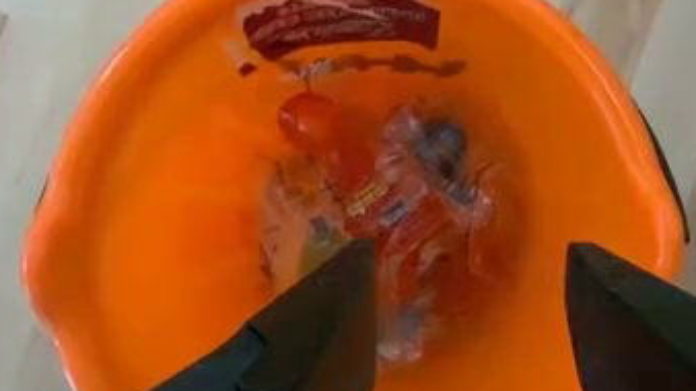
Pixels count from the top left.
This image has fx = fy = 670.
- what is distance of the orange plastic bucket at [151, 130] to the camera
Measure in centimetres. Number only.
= 20.2
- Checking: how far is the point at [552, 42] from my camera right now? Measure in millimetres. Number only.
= 171
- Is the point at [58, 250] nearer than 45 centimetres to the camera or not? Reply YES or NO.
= YES
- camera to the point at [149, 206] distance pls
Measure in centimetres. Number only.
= 21.5
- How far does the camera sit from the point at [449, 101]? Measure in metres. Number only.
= 0.264
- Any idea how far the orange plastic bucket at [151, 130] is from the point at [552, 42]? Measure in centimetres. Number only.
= 11.8
